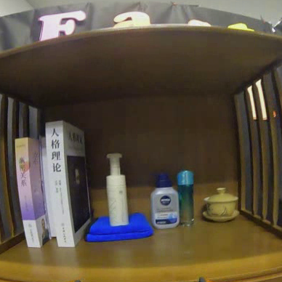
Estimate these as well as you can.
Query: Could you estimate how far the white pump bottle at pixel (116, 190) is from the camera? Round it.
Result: ~49 cm
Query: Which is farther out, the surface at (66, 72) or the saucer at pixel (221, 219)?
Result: the saucer at pixel (221, 219)
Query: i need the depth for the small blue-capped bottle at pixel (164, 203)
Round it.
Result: ~48 cm
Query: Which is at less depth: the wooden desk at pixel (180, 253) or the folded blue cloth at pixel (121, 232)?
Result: the wooden desk
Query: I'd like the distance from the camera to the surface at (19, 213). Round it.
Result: ~42 cm
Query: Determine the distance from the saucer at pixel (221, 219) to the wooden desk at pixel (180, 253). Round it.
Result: ~19 cm
